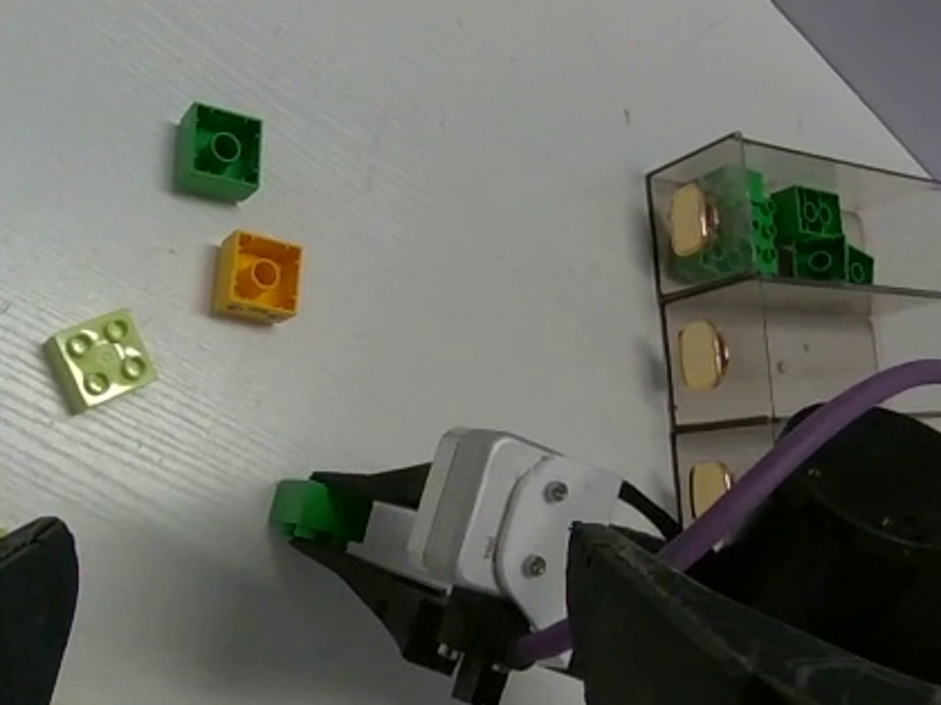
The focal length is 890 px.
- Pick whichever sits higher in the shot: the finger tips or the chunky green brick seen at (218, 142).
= the chunky green brick seen at (218, 142)
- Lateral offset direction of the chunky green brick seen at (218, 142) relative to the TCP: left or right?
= left
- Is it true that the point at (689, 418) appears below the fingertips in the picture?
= no
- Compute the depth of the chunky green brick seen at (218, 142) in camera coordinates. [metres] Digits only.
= 0.382
